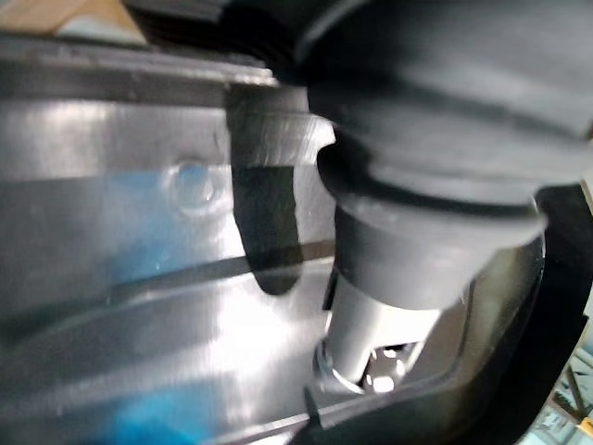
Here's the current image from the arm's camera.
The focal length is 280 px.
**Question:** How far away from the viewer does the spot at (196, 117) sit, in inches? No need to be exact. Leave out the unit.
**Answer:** 3

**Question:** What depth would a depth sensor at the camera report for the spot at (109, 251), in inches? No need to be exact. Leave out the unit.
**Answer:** 4

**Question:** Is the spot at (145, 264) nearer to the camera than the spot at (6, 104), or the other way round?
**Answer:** spot at (6, 104)

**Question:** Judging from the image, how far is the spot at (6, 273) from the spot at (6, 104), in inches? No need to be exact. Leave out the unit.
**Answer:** 2

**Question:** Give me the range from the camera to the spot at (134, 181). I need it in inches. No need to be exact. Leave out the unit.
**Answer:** 3

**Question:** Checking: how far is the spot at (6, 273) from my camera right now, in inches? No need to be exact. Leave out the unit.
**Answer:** 3

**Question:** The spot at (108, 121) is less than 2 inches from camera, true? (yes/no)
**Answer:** no

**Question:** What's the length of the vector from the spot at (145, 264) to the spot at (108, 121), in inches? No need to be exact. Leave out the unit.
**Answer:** 2

